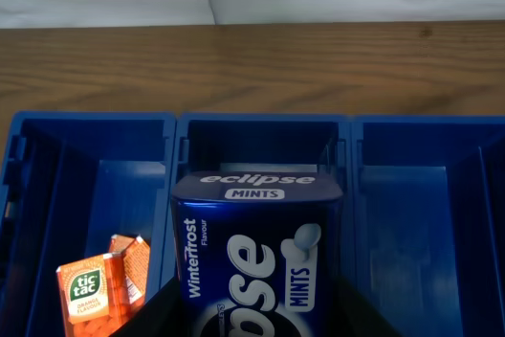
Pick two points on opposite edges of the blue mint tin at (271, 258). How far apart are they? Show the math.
Actual size ≈ 3.6 cm
Opposite edges: (177, 258), (337, 258)
Size in the image = 337 - 177 = 160 px
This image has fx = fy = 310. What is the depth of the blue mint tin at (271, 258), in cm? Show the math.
Distance from the camera = focal length * actual size / size in the image = 310 * 3.6 / 160 = 7.0 cm
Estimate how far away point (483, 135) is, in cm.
18.6
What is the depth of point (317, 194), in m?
0.07
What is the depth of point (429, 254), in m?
0.23
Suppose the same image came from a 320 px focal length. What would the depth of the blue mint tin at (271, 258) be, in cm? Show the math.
Distance from the camera = focal length * actual size / size in the image = 320 * 3.6 / 160 = 7.2 cm
